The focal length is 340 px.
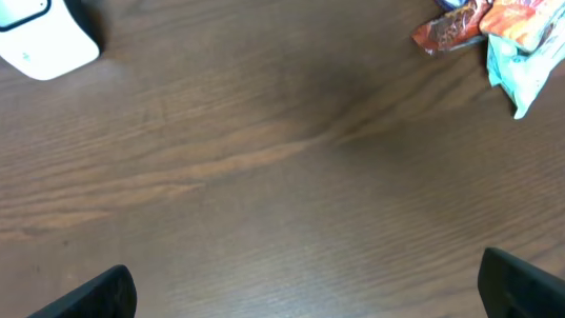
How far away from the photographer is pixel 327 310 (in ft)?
1.01

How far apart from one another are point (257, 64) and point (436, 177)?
22.4 cm

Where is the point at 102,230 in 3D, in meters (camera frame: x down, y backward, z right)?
(0.075, -0.365, -0.189)

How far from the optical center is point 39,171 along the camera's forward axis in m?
0.40

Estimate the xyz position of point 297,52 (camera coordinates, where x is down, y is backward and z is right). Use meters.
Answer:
(-0.119, -0.382, 0.017)

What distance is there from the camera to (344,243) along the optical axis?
1.054 feet

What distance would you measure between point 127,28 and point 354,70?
0.28 metres

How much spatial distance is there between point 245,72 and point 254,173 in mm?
117

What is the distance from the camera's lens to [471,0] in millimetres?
324

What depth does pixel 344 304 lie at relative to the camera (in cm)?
30.8

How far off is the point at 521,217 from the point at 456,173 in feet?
0.22

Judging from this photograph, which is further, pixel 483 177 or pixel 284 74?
pixel 284 74

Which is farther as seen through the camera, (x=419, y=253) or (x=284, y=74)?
(x=284, y=74)

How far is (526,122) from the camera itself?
1.056 feet

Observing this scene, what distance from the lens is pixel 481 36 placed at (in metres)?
0.34

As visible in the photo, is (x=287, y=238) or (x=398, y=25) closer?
(x=287, y=238)

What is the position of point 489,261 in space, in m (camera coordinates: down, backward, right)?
(0.027, -0.087, 0.055)

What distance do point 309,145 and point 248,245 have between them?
0.12 m

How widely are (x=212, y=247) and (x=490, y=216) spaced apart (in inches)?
10.52

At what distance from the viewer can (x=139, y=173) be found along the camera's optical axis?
375 mm

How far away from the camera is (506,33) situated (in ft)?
1.00
